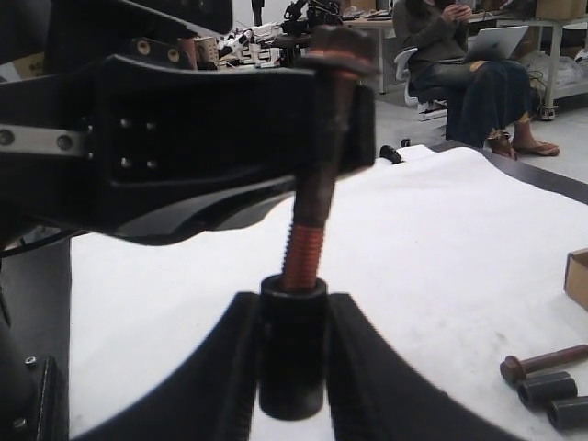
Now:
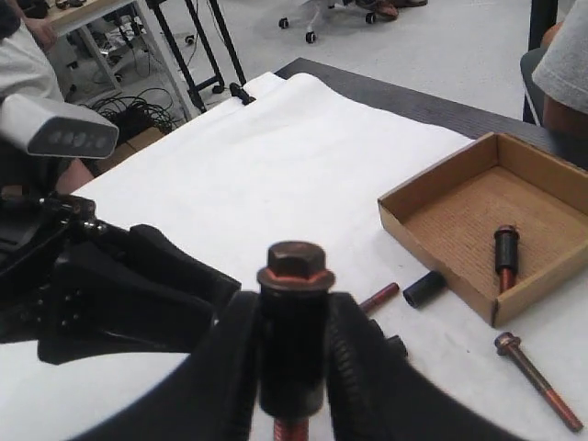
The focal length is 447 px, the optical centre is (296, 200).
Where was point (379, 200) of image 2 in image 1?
[572, 255]
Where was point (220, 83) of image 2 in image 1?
hidden
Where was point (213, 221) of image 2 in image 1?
[357, 246]
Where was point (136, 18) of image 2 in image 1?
hidden
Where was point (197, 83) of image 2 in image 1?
hidden
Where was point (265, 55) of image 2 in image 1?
hidden
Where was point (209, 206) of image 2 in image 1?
[354, 233]
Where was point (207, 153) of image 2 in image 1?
[353, 193]
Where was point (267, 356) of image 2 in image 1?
on the gripper
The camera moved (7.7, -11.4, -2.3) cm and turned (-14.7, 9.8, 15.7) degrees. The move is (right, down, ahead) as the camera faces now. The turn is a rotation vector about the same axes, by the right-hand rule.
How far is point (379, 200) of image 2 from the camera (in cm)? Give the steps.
Same point in image 1: (572, 255)
Lens distortion: small
With the camera's turn undone = (572, 255) rotated by (14.7, -9.8, -15.7) degrees = (470, 79)
Disparity in y = 79 - 200 = -121 px
Pixels from centre = 79 - 200 = -121 px
Depth = (focal length * move down - pixels from centre * move ahead) / disparity = (447 * (-11.4) - (-121) * (-2.3)) / (-121) = (-5095.8 - 278.3) / (-121) = -5374.1 / (-121) = 44.4 cm
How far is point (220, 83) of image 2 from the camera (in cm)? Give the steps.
Same point in image 1: hidden, so can't triangulate
Depth by eye ≈ 237.6 cm
